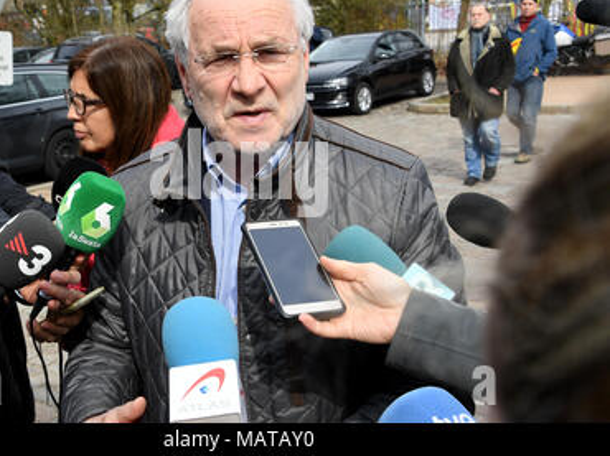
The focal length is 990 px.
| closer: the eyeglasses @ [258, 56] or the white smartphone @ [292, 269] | white smartphone |
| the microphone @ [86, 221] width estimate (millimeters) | 77 |
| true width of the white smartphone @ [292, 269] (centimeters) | 6.3 |
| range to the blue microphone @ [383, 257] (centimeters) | 107.5 |
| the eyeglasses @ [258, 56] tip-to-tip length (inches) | 5.3 |
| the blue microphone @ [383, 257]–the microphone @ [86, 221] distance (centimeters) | 39.9 |
